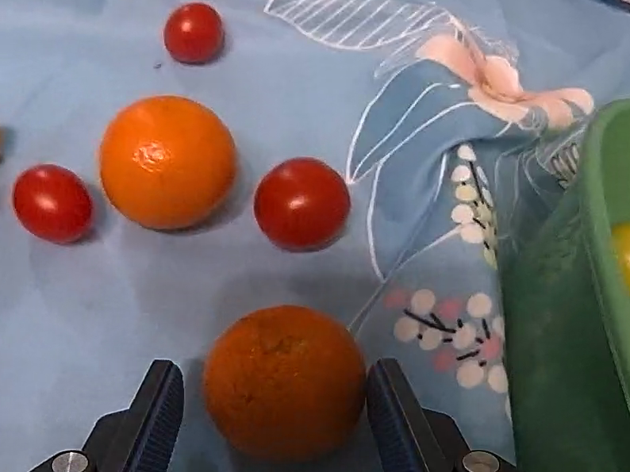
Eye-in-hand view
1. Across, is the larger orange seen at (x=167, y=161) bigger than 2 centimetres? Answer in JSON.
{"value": true}
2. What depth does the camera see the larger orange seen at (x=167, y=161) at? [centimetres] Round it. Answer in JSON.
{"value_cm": 14}
